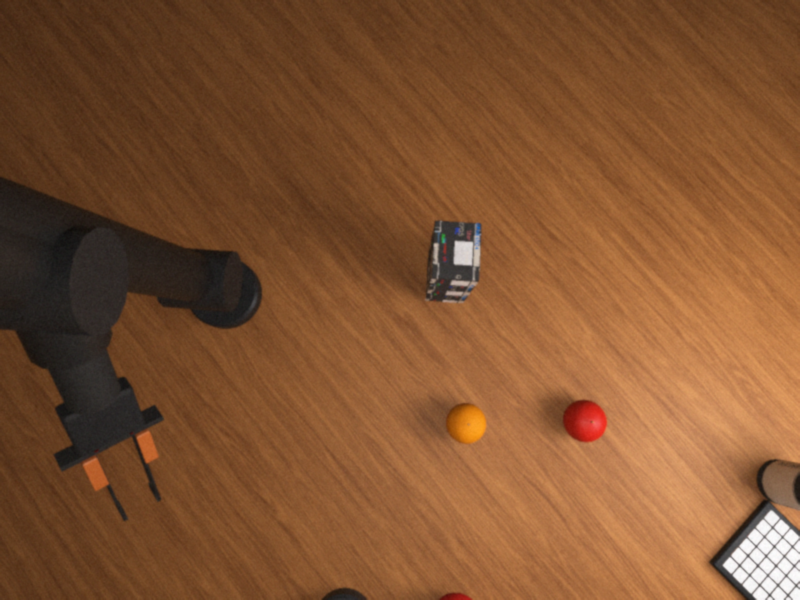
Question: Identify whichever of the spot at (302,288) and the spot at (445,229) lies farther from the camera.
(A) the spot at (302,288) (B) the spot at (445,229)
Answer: A

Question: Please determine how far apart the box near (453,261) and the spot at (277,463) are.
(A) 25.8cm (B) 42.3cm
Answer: B

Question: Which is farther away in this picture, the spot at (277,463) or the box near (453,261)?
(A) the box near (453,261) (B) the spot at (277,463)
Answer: B

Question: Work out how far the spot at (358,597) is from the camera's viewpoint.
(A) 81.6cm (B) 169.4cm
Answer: A

